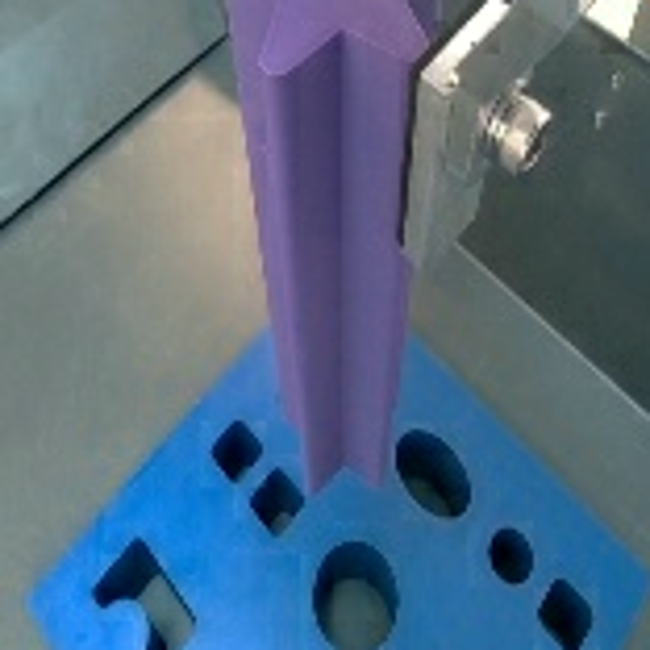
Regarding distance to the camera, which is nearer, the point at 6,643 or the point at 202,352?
the point at 6,643

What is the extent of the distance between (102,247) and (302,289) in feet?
1.237

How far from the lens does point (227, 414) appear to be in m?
0.371

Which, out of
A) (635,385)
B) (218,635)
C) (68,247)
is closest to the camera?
(218,635)

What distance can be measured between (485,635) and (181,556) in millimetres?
155

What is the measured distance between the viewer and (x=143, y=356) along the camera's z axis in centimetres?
44.6

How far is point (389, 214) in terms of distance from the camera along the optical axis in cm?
13.1

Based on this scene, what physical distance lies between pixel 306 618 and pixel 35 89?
1.227 feet

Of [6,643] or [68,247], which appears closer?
[6,643]

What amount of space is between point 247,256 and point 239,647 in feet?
0.735

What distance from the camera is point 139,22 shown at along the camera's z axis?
538 mm

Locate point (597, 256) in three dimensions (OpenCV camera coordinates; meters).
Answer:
(0.167, -0.032, 0.397)

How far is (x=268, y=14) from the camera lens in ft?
0.392

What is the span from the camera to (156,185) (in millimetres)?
509

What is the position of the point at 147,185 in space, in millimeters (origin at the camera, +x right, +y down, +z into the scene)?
(-140, -83, 511)

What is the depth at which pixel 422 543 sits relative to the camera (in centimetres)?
34.0

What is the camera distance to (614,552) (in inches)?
13.26

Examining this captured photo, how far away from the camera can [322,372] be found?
0.576ft

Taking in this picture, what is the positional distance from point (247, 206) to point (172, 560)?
22.9cm

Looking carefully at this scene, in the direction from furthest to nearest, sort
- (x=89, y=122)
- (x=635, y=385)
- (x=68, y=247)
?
(x=89, y=122) > (x=68, y=247) > (x=635, y=385)

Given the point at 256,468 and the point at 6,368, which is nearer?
the point at 256,468

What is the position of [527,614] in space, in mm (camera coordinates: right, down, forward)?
(100, 107, 325)

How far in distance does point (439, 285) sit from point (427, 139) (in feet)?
1.185
